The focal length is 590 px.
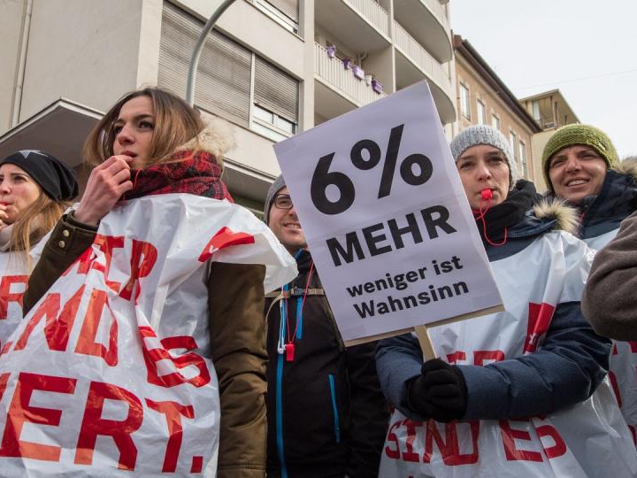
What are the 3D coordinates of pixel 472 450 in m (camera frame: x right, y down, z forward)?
(0.49, 0.68, 1.92)

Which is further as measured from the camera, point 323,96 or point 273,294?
point 323,96

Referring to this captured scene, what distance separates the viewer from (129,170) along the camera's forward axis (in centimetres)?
198

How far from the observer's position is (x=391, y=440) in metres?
2.16

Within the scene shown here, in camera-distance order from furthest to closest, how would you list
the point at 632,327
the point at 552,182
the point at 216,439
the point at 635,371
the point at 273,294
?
1. the point at 552,182
2. the point at 273,294
3. the point at 635,371
4. the point at 216,439
5. the point at 632,327

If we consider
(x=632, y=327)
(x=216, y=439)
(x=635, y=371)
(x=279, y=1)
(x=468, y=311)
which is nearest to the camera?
(x=632, y=327)

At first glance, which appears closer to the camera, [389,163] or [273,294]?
[389,163]

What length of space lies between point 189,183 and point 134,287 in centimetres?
43

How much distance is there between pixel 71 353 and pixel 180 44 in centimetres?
912

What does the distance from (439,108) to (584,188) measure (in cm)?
1712

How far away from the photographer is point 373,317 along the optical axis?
6.85ft

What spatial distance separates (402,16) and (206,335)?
18982 mm

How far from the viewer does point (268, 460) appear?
2.40 m

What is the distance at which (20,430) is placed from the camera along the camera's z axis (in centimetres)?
145

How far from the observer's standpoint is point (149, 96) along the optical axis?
2.25 metres

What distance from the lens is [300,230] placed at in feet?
10.1

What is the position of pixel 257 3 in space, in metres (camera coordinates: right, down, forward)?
(-1.22, -4.69, 11.72)

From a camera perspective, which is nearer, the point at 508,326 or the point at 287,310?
the point at 508,326

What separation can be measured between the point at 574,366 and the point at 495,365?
239 mm

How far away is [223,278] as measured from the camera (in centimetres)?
187

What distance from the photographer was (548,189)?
3.43 m

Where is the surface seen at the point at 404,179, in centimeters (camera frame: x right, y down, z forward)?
(30, -21, 206)

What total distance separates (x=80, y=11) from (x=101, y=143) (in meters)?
9.78
